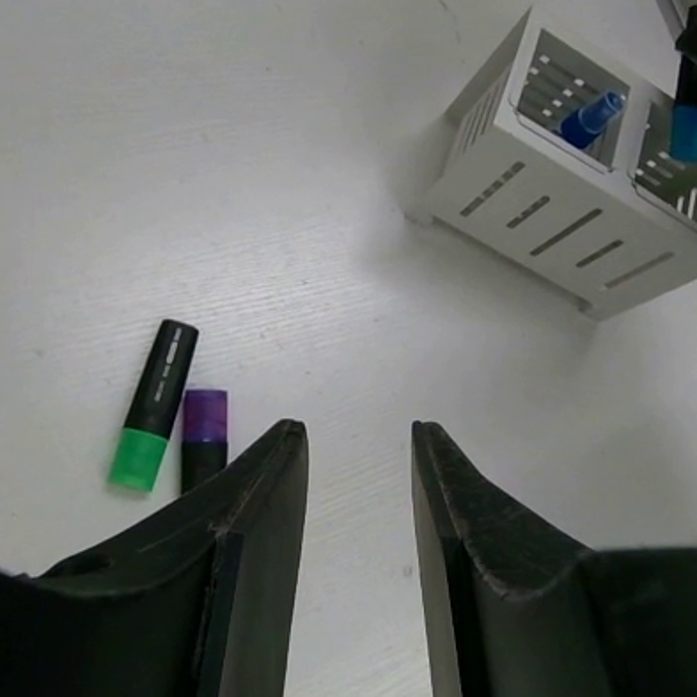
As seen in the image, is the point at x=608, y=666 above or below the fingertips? below
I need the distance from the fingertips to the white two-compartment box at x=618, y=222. 35.6 cm
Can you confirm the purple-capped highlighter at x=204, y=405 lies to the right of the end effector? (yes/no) no
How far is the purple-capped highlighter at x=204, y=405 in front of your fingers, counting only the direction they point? 15.9 cm
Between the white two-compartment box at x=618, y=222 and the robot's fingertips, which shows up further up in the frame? the white two-compartment box at x=618, y=222
